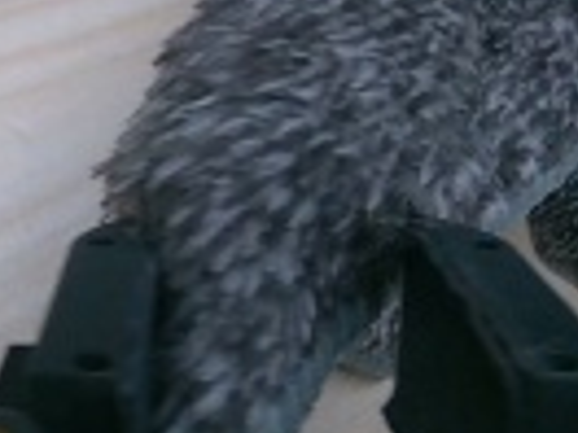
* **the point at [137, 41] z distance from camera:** 7.7 in
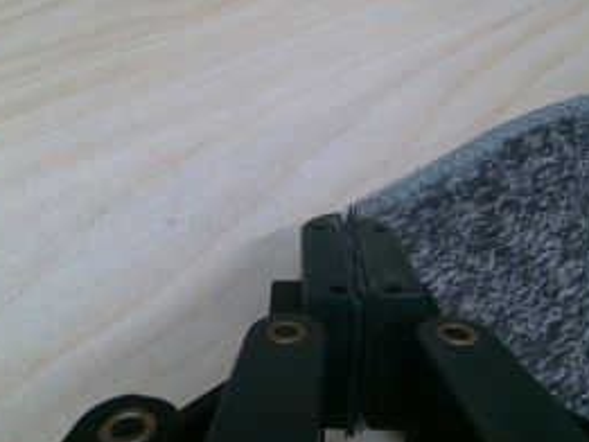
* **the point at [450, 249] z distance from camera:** 3.9 in
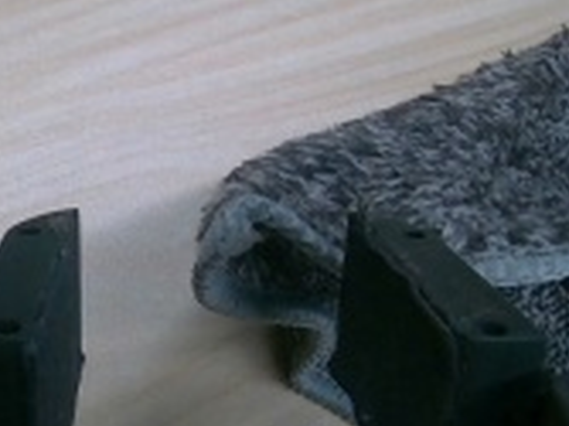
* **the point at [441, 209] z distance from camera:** 5.4 in
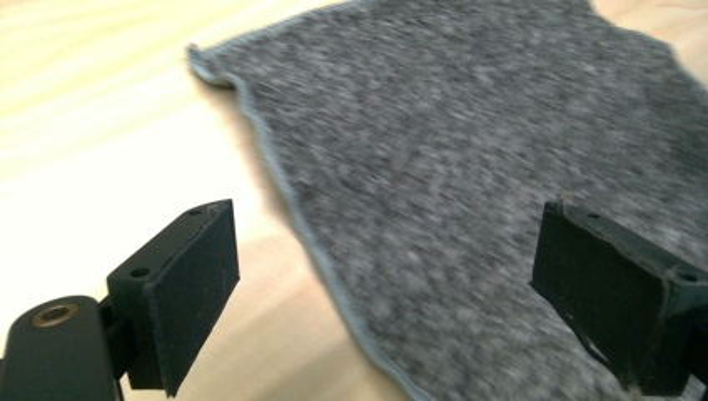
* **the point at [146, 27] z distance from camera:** 6.8 in
